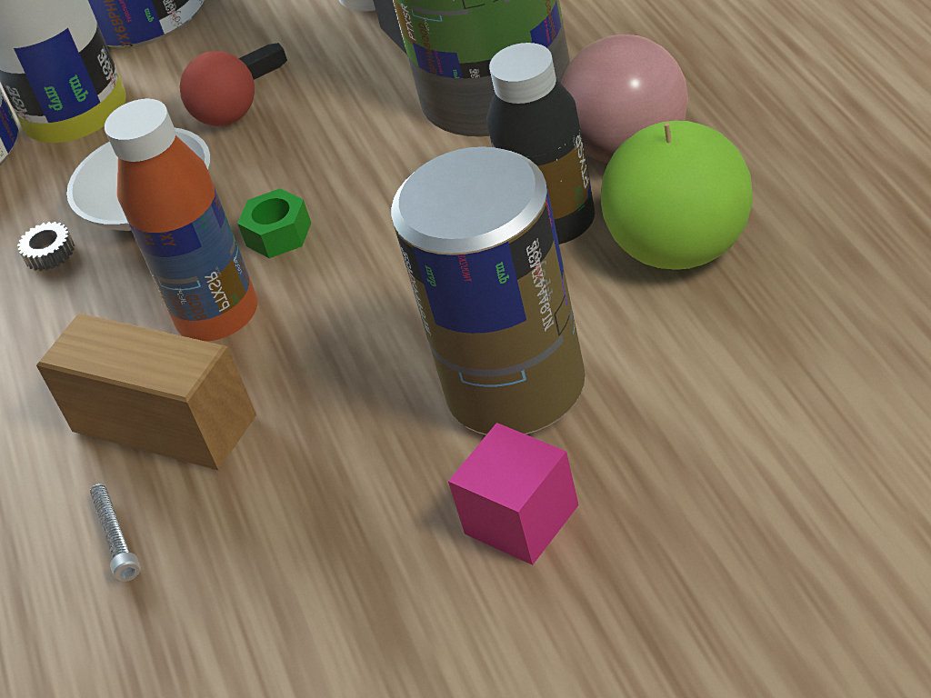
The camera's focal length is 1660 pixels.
How far is the ball at (216, 88) beyond the bolt at (115, 536) as seen from the camera (centimetres)?
~19 centimeters
How far is point (373, 19) beyond the nut at (275, 223) as seen from the camera (centimetres)?
~15 centimeters
depth of the block at (148, 390)
Give it in centimetres.
~75 centimeters
